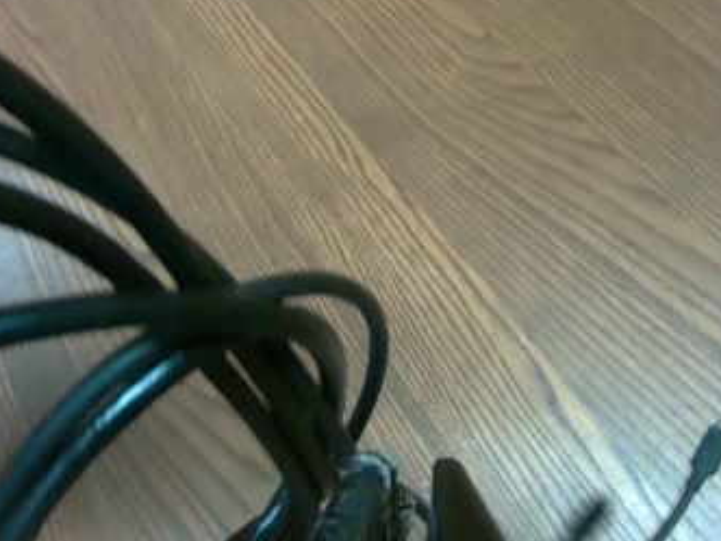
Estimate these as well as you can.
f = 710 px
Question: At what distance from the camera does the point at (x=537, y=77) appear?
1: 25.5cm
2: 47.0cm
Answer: 2

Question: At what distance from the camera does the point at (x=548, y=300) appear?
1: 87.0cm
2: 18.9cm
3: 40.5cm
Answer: 3

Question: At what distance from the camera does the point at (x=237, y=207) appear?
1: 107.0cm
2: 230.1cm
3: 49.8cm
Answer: 3

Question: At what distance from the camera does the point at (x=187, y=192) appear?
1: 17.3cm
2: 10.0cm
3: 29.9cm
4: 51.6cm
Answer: 4

